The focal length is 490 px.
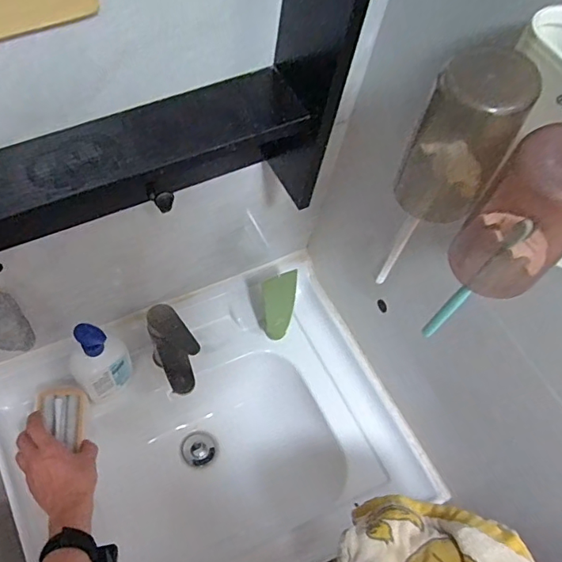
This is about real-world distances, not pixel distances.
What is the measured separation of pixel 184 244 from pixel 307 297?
239mm

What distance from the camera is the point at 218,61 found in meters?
0.499

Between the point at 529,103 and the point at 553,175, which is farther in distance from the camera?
the point at 529,103

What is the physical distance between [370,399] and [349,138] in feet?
1.312

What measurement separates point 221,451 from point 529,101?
0.706 metres

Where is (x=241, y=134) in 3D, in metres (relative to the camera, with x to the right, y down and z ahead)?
(-0.045, -0.141, 0.519)

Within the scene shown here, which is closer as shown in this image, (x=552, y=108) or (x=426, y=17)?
(x=552, y=108)

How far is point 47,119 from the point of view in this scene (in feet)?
1.478

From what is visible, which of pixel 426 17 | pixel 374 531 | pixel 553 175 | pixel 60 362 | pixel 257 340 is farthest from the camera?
pixel 257 340

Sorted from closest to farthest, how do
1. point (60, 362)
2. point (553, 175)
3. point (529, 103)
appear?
point (553, 175)
point (529, 103)
point (60, 362)

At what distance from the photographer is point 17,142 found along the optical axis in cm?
45.0

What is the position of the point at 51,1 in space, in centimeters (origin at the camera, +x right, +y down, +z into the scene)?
(-17.8, -20.7, 38.8)

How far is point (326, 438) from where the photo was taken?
2.629 feet

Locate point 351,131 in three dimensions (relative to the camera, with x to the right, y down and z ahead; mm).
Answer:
(82, -184, 693)

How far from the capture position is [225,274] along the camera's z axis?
0.874m

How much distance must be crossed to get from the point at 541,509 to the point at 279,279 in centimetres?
45.4

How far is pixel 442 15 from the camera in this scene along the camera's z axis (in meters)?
0.539

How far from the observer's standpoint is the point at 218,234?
2.784ft

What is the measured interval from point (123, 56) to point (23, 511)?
604 mm

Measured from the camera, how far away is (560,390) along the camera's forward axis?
50.9cm

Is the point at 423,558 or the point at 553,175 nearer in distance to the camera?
the point at 553,175

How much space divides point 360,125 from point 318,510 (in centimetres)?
56.6

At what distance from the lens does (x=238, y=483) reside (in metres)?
0.821
